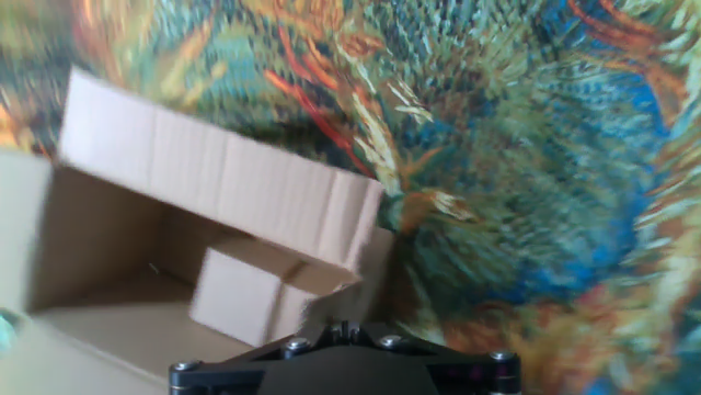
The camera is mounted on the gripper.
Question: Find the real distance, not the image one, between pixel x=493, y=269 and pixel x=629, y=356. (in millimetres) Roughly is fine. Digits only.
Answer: 118

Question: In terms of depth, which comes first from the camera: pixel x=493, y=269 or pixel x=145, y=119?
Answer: pixel x=145, y=119

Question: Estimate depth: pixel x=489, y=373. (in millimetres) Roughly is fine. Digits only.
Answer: 116

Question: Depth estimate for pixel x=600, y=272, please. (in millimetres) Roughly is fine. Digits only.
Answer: 380

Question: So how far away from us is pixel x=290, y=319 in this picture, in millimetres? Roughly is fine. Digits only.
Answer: 365

